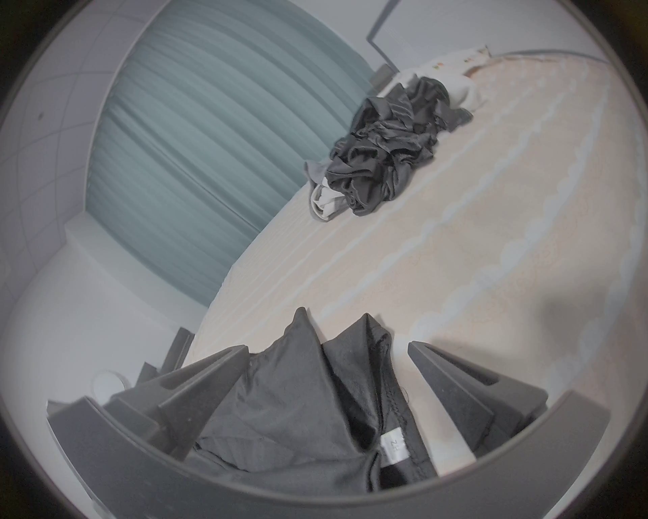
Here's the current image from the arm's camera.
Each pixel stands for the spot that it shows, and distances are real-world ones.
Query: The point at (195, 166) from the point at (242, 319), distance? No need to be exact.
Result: 162 centimeters
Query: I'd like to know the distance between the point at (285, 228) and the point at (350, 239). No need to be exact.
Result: 45 centimeters
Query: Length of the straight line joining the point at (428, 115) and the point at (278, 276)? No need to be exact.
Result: 45 centimeters
